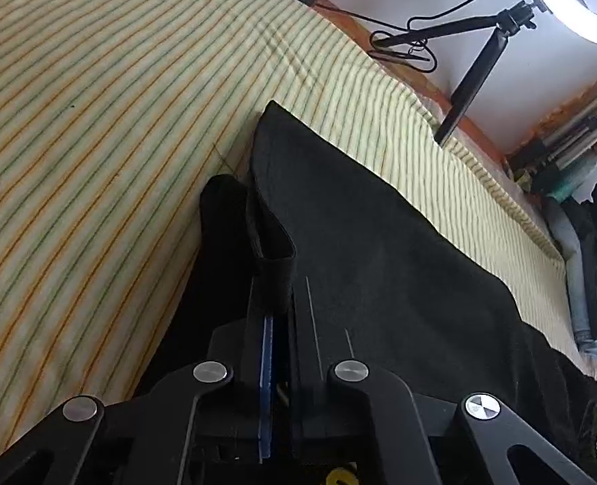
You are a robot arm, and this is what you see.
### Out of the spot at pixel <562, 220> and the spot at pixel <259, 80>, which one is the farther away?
The spot at pixel <562, 220> is deeper.

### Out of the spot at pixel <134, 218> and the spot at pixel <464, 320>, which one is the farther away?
The spot at pixel <464, 320> is deeper.

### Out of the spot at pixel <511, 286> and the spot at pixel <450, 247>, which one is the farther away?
The spot at pixel <511, 286> is deeper.

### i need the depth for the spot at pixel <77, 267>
Close to 15.9 cm.

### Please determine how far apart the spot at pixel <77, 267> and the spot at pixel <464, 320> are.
My estimate is 24.3 cm.

